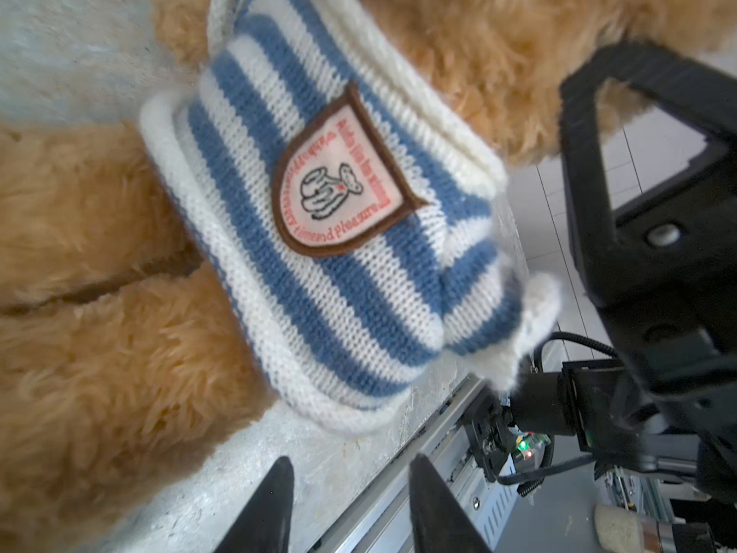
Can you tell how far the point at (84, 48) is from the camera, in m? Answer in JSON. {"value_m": 0.154}
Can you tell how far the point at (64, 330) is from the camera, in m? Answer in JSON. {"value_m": 0.083}
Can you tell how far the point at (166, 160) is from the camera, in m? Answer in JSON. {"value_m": 0.081}
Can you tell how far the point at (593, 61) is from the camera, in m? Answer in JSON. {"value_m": 0.101}
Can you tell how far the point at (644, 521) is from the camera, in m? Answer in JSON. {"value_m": 0.497}
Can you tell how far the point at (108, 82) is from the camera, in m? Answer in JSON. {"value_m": 0.158}
